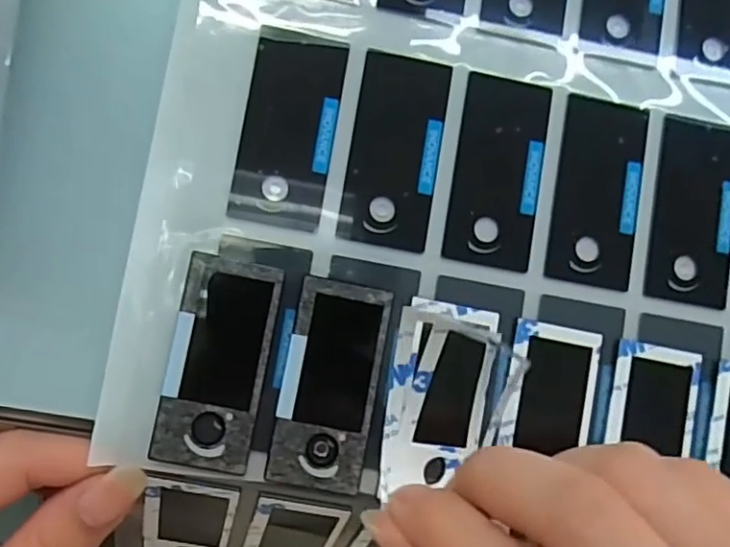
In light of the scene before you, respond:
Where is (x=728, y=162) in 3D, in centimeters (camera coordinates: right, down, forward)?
(11.7, -3.6, 20.9)

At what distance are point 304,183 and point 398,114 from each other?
1.43 inches

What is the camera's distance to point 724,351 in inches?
7.96

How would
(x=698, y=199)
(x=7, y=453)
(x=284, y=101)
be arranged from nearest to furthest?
(x=7, y=453), (x=284, y=101), (x=698, y=199)

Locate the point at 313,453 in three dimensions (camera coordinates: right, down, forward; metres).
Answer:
(-0.015, 0.052, 0.176)

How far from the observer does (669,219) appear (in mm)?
203

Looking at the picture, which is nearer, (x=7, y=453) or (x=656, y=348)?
(x=7, y=453)

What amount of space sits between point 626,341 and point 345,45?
12.5cm

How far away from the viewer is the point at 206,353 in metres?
0.173

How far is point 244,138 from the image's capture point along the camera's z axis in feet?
0.595

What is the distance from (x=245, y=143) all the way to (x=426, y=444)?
0.104m

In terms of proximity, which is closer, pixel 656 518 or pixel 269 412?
pixel 656 518

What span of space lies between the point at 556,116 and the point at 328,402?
114mm

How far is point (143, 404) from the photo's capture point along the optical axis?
0.169 metres

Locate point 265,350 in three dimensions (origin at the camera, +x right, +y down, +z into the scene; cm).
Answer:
(-2.9, 2.2, 17.6)

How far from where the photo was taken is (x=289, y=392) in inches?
6.95

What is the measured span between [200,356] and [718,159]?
175mm

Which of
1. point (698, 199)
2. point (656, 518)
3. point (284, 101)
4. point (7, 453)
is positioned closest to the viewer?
point (656, 518)

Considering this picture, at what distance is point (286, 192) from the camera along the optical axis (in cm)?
18.2

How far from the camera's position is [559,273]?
7.71 inches

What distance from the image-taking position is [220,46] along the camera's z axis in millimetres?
181
